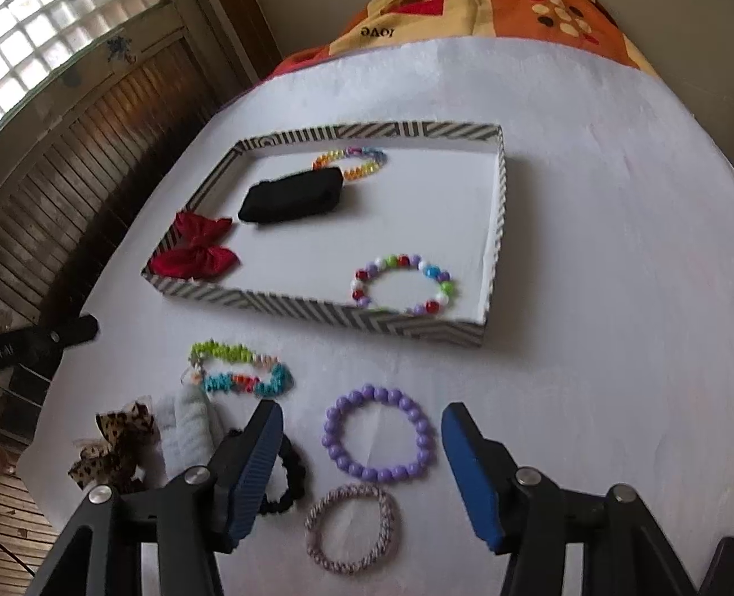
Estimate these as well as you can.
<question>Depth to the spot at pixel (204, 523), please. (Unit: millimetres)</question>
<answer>59</answer>
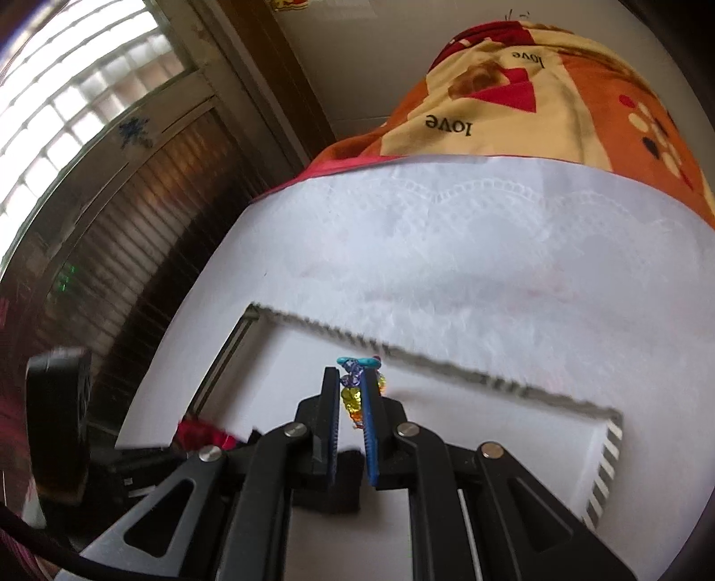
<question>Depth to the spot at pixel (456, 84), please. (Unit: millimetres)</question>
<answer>249</answer>
